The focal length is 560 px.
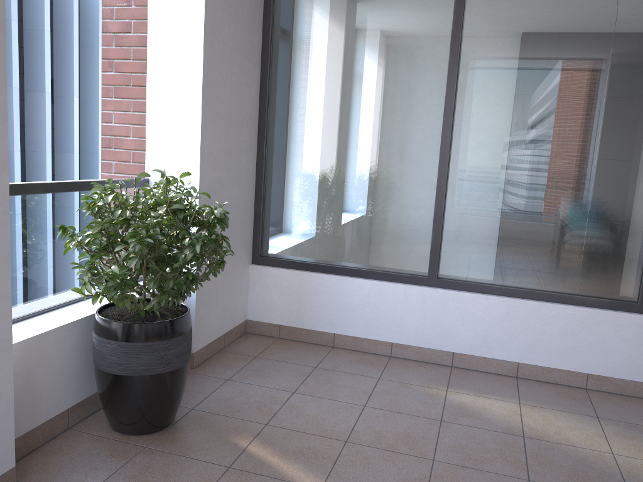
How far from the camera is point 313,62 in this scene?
368cm

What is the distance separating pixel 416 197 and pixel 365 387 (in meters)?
1.24

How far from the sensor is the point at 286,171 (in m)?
3.83

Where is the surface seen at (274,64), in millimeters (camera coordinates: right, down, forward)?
(-320, -1188, 3755)

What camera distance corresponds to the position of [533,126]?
11.0 ft

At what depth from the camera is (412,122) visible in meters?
3.54

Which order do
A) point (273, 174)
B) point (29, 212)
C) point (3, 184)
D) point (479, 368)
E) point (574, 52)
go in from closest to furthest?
point (3, 184), point (29, 212), point (574, 52), point (479, 368), point (273, 174)

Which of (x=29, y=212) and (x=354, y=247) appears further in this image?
(x=354, y=247)

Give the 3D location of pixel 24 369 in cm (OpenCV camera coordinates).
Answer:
(-120, 52, 224)

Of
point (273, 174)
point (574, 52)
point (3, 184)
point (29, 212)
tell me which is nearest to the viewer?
point (3, 184)

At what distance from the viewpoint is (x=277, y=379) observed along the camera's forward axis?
10.6 ft

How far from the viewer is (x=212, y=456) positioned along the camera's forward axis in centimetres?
238

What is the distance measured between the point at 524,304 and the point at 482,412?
31.3 inches

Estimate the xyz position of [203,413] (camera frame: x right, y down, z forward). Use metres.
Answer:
(-0.58, 0.86, 2.76)

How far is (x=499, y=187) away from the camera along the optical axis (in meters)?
3.44

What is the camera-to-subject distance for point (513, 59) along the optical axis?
10.9ft

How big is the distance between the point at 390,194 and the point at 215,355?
60.1 inches

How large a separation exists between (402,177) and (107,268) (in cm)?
193

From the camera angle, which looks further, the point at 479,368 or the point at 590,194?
the point at 479,368

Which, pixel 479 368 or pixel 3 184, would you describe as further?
pixel 479 368

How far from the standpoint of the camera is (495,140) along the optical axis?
341cm

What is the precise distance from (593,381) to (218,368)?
226 centimetres

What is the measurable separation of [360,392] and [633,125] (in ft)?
7.15
